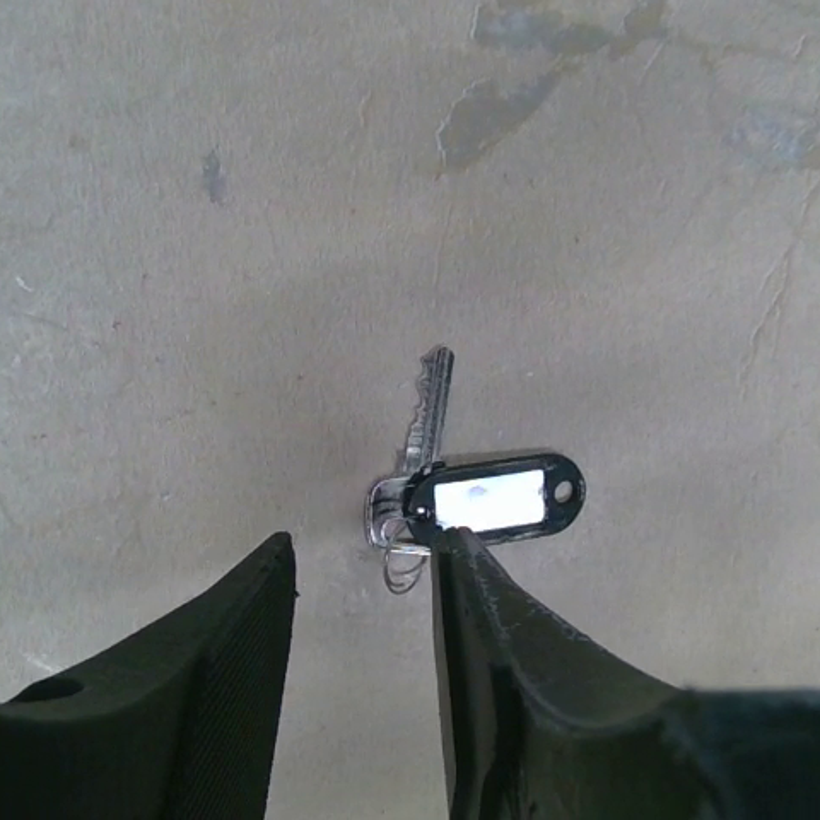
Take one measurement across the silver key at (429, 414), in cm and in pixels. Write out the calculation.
Real size ≈ 3.2 cm
Opposite edges: (417, 470), (444, 347)
Size in the image = √((444 - 417)² + (470 - 347)²) = 126 px
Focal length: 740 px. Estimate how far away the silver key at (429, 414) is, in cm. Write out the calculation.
Depth = focal length · real size / size in the image = 740 · 3.2 / 126 = 18.8 cm
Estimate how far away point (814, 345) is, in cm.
20.4
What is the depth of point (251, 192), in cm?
16.5
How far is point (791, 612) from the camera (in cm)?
22.0
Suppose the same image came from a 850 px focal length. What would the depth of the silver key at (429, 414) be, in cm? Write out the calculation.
Depth = focal length · real size / size in the image = 850 · 3.2 / 126 = 21.6 cm
